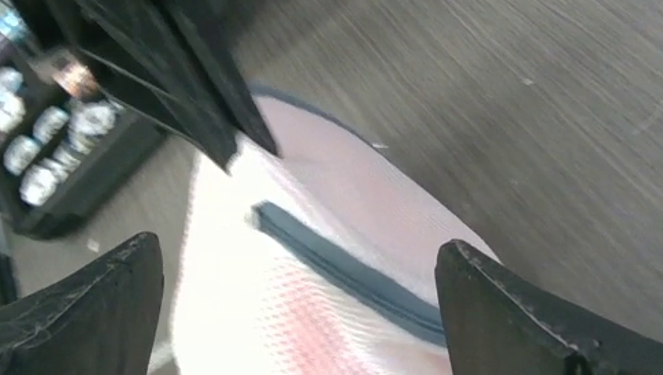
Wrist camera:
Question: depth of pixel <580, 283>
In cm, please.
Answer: 37.7

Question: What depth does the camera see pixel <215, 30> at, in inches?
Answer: 7.9

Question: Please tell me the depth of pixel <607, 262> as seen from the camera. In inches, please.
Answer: 14.7

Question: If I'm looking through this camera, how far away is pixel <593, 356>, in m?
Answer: 0.075

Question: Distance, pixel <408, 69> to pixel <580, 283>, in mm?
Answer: 208

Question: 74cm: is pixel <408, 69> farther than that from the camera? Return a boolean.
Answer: false

